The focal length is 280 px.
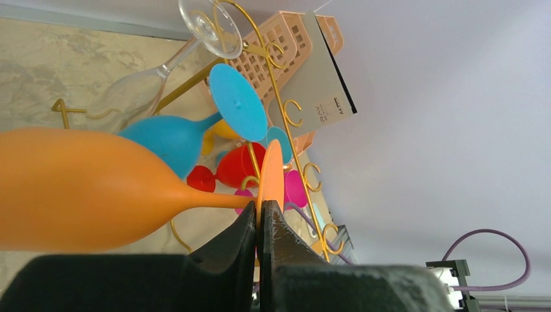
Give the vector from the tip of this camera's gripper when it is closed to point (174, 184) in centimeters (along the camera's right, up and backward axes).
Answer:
(-5.6, 1.0, -2.0)

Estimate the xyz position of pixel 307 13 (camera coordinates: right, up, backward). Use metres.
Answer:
(0.059, 0.303, -0.581)

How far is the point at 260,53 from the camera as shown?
581mm

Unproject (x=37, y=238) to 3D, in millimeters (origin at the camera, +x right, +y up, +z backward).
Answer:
(-125, -41, -142)

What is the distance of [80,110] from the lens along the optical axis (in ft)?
1.509

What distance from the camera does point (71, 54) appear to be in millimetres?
476

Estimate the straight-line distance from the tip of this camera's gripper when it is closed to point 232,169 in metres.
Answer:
0.368

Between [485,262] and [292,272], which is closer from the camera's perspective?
[292,272]

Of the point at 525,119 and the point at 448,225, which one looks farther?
the point at 448,225

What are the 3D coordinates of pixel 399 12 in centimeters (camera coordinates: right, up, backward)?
(33.7, 40.8, -77.4)

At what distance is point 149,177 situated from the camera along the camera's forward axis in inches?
6.35

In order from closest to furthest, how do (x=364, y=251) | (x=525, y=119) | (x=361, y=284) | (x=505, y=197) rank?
(x=361, y=284)
(x=525, y=119)
(x=505, y=197)
(x=364, y=251)

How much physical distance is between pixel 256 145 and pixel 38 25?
1.334ft

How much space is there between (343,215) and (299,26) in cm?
68.5

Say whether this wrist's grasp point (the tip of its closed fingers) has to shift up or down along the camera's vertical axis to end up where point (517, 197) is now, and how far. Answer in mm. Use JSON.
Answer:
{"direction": "down", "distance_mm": 77}

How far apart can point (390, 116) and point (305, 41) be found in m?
0.402

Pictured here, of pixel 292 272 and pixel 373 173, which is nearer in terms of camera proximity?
pixel 292 272

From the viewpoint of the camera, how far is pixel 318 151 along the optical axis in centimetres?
102.4

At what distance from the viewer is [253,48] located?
0.586 m

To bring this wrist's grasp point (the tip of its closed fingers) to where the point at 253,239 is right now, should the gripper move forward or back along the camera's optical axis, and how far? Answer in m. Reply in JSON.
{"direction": "back", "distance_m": 0.053}

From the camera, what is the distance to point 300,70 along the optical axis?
635mm

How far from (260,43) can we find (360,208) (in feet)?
2.198

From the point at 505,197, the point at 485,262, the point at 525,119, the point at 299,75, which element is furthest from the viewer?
the point at 485,262

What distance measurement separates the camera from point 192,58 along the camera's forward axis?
2.287ft

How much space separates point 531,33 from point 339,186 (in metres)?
0.653

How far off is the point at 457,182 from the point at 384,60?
41.5 centimetres

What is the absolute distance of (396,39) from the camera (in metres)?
0.795
